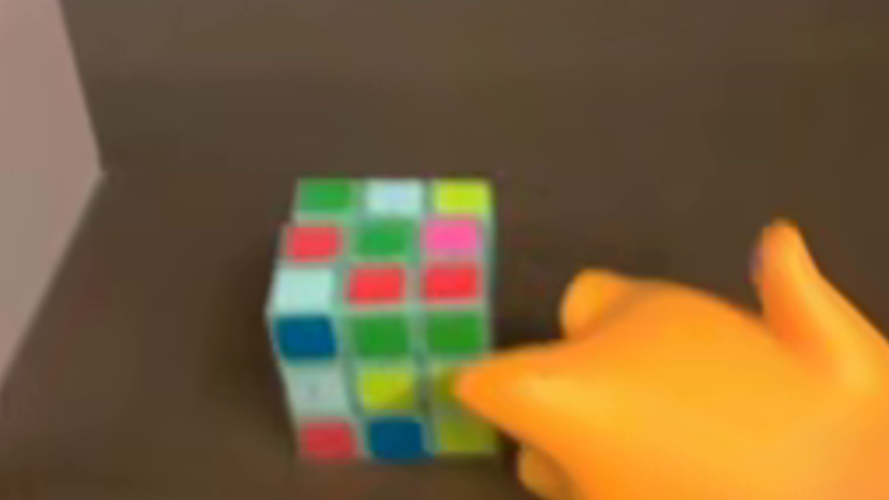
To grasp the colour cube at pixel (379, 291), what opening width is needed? 56 mm.
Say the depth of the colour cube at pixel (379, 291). 296 mm.
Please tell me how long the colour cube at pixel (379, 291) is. 79 mm.
